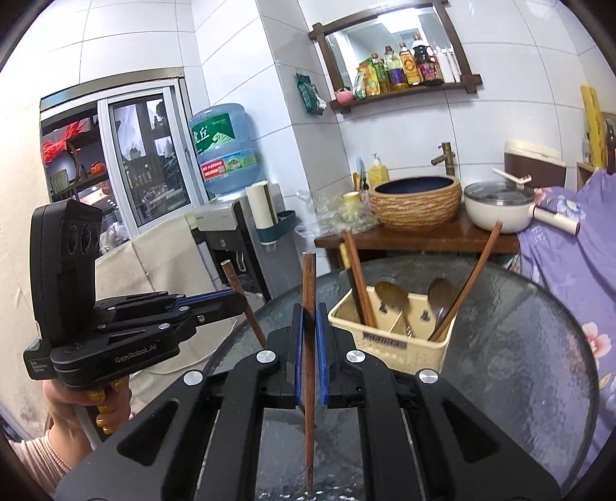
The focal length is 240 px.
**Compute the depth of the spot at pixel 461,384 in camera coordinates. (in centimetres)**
25.5 cm

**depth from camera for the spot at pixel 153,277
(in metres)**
0.882 m

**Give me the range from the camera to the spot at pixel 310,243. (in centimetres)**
108.8 cm

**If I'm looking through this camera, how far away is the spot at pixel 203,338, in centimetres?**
108.1 cm

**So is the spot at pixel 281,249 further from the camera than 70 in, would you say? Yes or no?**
no

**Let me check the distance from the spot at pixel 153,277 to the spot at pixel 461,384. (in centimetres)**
111.0 cm

